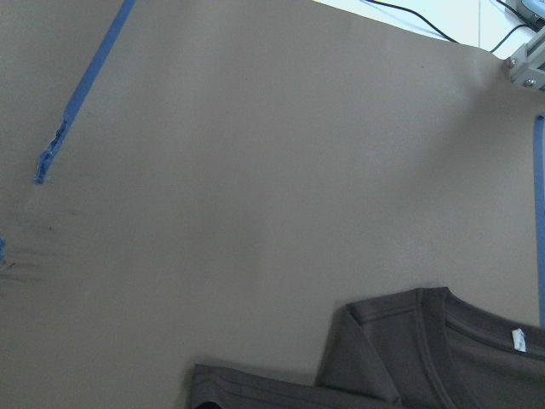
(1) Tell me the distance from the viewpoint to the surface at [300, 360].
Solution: About 26.9 centimeters.
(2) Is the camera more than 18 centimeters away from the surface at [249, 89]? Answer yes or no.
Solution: Yes.
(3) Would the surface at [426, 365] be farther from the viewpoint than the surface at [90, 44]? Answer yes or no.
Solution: No.
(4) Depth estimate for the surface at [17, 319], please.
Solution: About 24.9 centimeters.
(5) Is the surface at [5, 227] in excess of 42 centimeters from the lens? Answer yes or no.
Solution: No.
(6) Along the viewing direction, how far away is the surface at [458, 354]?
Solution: About 28.7 centimeters.
